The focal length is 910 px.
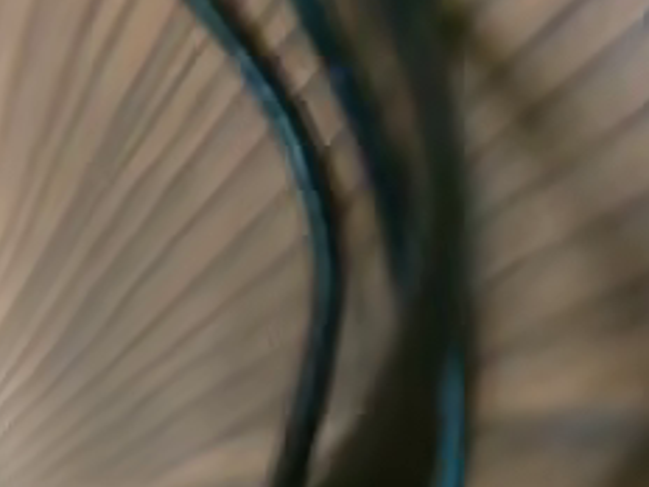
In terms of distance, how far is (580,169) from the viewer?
93mm

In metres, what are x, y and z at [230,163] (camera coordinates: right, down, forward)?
(-0.014, -0.012, 0.134)

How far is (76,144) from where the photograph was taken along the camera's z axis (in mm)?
166

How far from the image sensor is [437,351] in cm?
11.2

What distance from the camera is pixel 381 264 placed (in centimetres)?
11.7

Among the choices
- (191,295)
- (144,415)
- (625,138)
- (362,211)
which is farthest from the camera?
(144,415)

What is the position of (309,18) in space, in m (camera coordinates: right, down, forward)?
(-0.002, -0.028, 0.116)

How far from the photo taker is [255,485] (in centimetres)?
14.8

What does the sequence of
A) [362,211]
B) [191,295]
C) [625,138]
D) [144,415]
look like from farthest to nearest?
[144,415]
[191,295]
[362,211]
[625,138]

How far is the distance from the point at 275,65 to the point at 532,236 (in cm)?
4.4

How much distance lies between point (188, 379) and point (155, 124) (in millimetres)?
44

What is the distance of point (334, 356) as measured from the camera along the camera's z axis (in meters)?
0.127

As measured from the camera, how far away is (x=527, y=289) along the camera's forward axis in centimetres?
10.1

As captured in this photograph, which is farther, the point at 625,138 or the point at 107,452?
the point at 107,452

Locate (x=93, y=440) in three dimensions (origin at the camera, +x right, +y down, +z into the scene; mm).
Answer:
(-49, 42, 188)

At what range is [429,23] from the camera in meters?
0.103

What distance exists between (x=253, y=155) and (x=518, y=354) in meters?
0.049

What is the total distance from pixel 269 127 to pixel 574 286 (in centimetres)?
4.9

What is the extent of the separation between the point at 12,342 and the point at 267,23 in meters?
0.120

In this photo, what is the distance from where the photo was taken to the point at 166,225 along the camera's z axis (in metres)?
0.151

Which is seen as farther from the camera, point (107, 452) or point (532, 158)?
point (107, 452)

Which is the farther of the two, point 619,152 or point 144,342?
point 144,342
